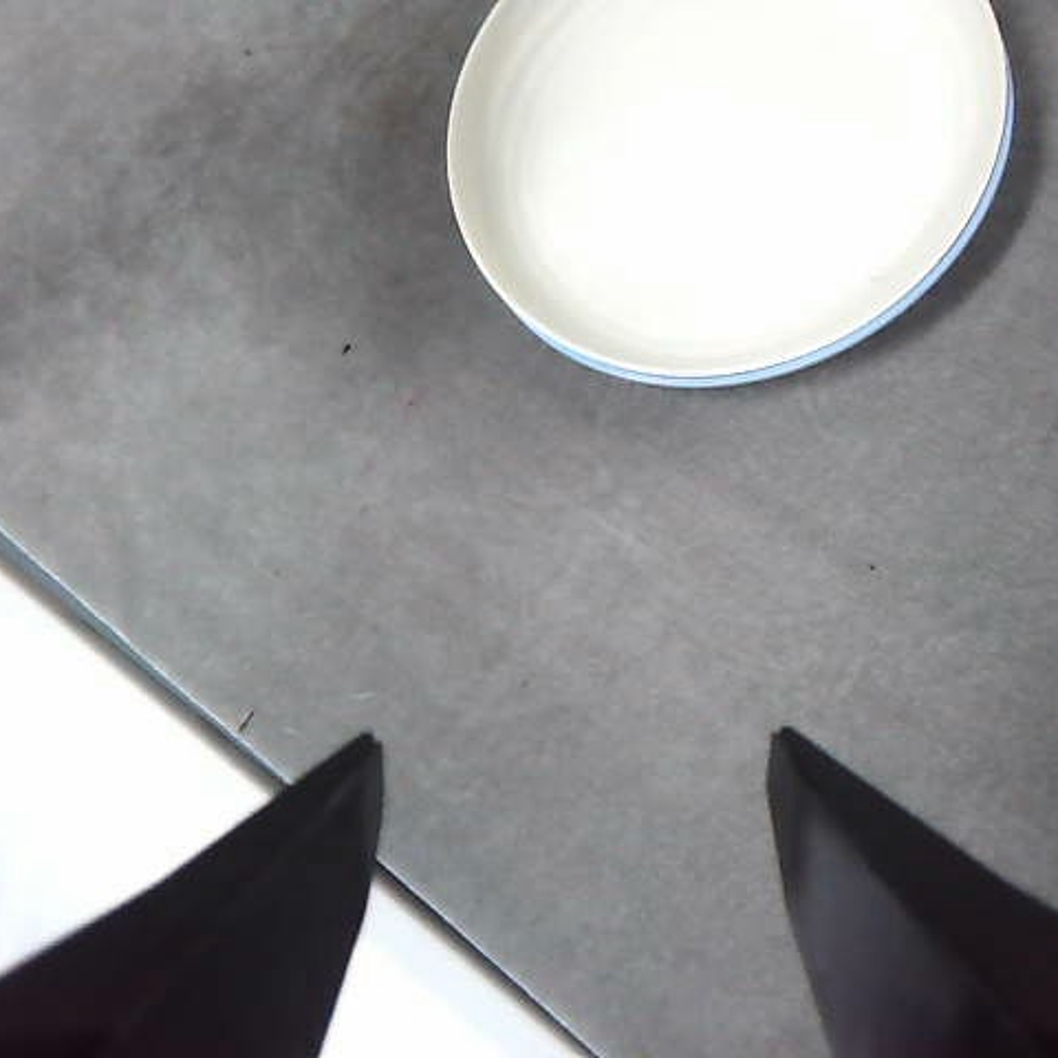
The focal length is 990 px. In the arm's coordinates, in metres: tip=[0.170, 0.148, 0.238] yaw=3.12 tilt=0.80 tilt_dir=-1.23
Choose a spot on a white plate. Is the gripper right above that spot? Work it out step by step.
White plate: at (708, 192)
Going straight down, the gripper lands at: (802, 850)
Offset right in the picture ≈ -0.016 m
Offset up in the picture ≈ 0.241 m
Picture right, in the arm's axes = (cos(yaw), sin(yaw)) = (cos(3.12), sin(3.12)) = (-1.000, 0.022)
Picture up, in the arm's axes = (-sin(yaw), cos(yaw)) = (-0.022, -1.000)
Move = offset right * picture right + offset up * picture up = -0.016 * (-1.000, 0.022) + 0.241 * (-0.022, -1.000) = (0.011, -0.241) m
New position = tip + move = (0.170, 0.148) + (0.011, -0.241) = (0.181, -0.093) m
Distance to move = sqrt(0.011^2 + (-0.241)^2) = 0.241 m
Lined up (within 0.02 m)? 0.241 >= 0.02, so no
